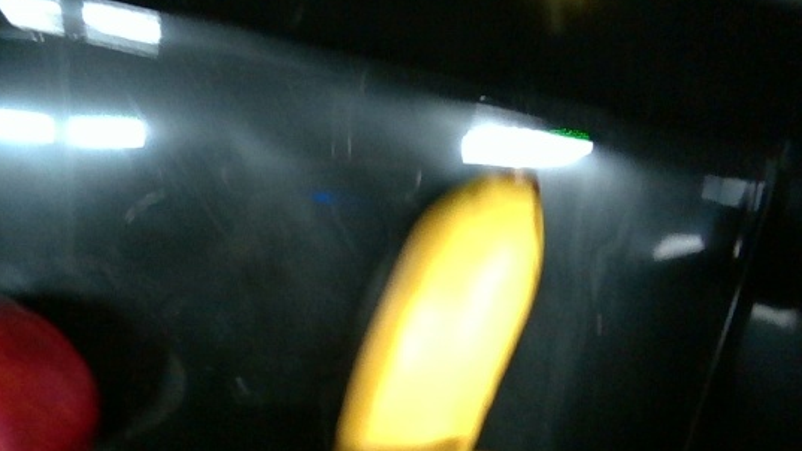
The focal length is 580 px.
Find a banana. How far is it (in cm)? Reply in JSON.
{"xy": [447, 356], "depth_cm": 15.0}
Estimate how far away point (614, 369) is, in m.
0.192
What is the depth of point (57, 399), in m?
0.143
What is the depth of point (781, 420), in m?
0.166
